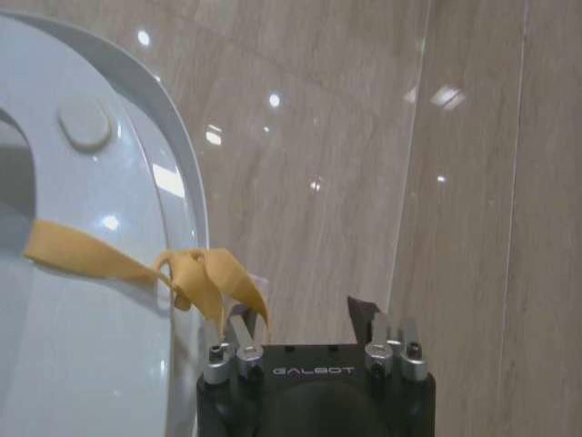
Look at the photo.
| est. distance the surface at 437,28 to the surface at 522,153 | 413 mm |
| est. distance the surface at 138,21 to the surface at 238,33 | 183 mm |
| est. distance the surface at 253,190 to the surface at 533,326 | 420 mm |
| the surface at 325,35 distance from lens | 643 mm |
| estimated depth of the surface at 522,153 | 372 mm |
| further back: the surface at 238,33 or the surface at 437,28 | the surface at 437,28 |
